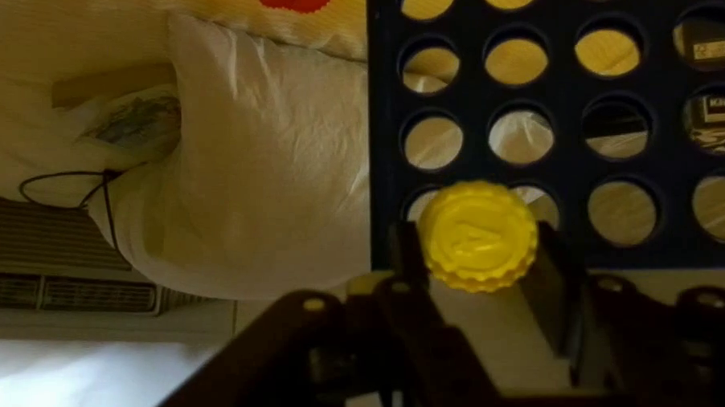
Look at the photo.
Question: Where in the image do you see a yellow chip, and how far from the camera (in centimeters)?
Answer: [478, 231], 16.2 cm

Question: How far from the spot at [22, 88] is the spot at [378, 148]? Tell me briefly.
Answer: Straight line: 48.1 cm.

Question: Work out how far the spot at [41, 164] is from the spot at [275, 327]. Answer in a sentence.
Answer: The distance is about 79.9 cm.

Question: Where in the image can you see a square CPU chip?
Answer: I don't see the square CPU chip anywhere in the frame.

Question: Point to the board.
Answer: [570, 155]

